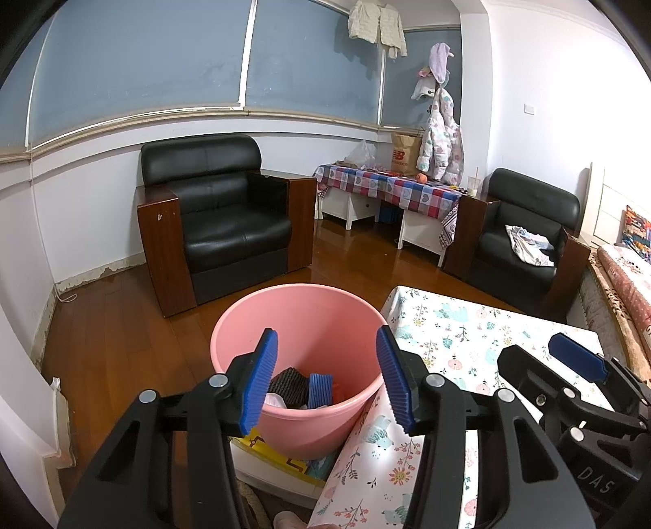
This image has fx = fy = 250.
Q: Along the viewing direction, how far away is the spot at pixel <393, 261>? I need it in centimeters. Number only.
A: 169.1
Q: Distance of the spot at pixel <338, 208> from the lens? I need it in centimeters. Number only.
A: 219.2
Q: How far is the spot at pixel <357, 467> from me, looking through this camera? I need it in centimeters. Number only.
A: 17.6
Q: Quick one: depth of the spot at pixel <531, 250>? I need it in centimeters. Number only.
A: 107.6
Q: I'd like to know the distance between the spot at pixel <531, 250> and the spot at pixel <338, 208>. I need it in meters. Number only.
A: 1.605
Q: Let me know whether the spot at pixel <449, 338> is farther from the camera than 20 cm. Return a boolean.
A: true
